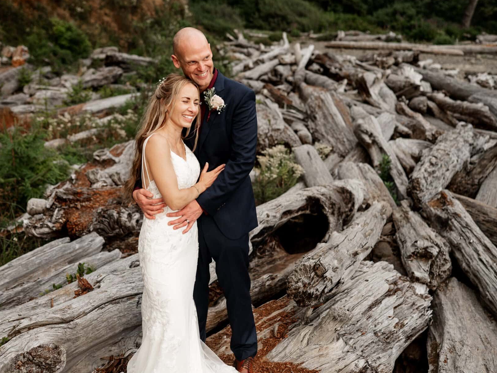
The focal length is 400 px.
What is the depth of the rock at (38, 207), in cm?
519.5
